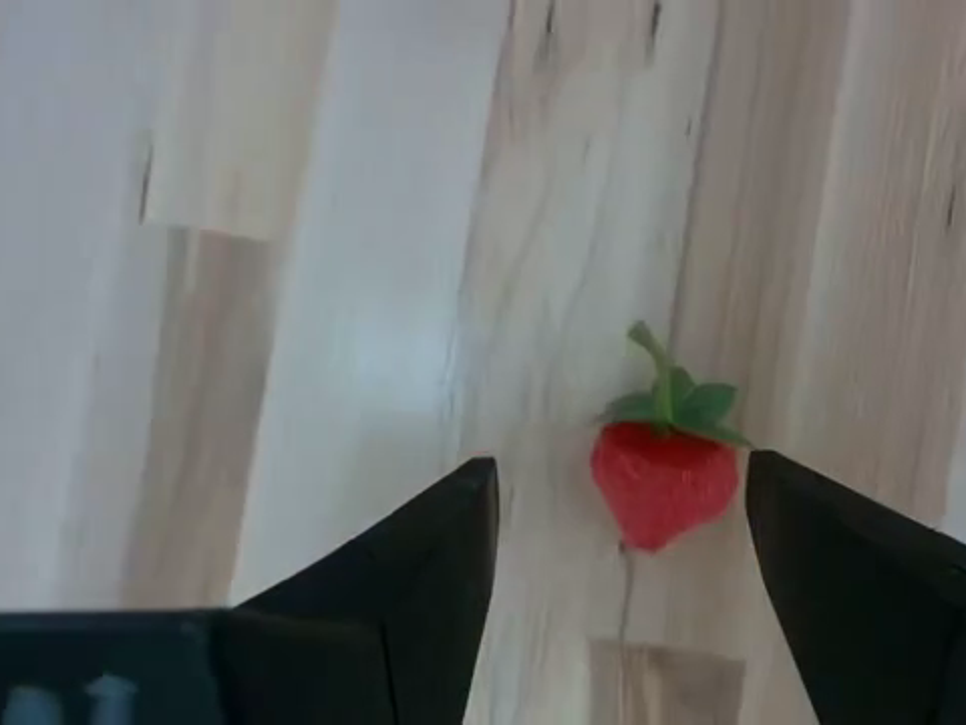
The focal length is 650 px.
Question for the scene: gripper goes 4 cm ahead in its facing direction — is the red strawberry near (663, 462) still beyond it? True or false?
False
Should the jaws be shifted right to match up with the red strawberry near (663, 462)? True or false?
True
